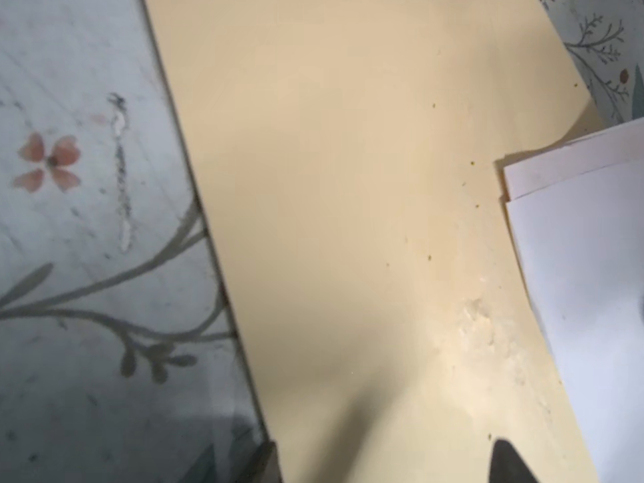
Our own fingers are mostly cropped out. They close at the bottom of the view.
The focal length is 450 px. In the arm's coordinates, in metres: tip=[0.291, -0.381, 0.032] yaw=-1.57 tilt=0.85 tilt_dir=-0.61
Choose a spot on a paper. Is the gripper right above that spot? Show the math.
Paper: pixel (630, 232)
Where the gripper would land: (341, 450)
Gap right in the picture: about 0.100 m
Gap up in the picture: about 0.056 m
Picture right, in the arm's axes = (cos(yaw), sin(yaw)) = (cos(-1.57), sin(-1.57)) = (0.001, -1.000)
Picture up, in the arm's axes = (-sin(yaw), cos(yaw)) = (1.000, 0.001)
Move = gap right * picture right + gap up * picture up = 0.100 * (0.001, -1.000) + 0.056 * (1.000, 0.001) = (0.056, -0.100) m
Goal = tip + move = (0.291, -0.381) + (0.056, -0.100) = (0.347, -0.481) m
Distance to move = sqrt(0.056^2 + (-0.100)^2) = 0.115 m
Lined up (within 0.02 m)? 0.115 >= 0.02, so no
